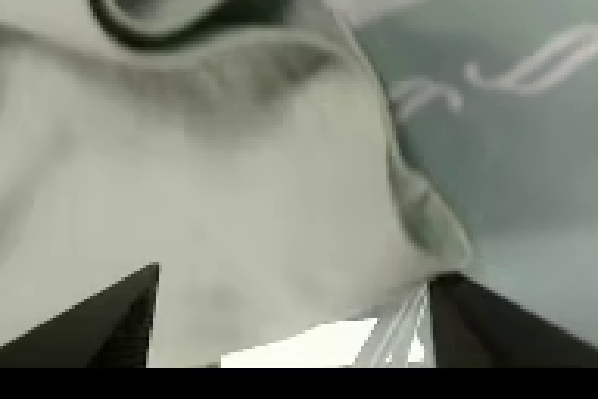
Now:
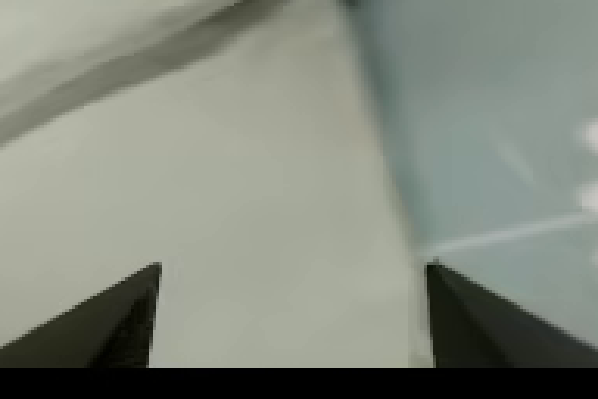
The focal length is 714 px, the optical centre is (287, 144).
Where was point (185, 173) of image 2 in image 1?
hidden
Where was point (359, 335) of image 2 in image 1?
out of view
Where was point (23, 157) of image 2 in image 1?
out of view
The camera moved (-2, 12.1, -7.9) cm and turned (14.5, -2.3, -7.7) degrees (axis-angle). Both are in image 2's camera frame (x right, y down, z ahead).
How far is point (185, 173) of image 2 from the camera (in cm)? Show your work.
Same point in image 1: hidden, so can't triangulate
Depth by eye ≈ 32.7 cm
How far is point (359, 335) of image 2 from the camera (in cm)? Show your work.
Same point in image 1: out of view, so can't triangulate
Depth by eye ≈ 29.1 cm
